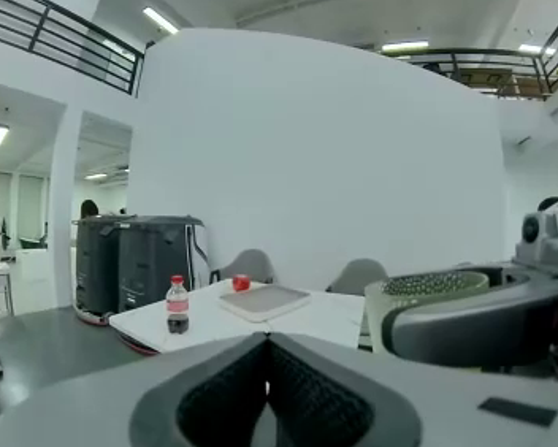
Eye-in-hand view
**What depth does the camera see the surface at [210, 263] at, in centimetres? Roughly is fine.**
229cm

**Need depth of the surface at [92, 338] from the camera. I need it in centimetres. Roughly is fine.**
163cm

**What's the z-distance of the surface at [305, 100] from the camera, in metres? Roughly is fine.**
1.96m

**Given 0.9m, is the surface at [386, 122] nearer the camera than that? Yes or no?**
No

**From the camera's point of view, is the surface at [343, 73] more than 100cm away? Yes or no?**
Yes

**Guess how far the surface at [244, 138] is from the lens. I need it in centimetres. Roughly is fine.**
217cm

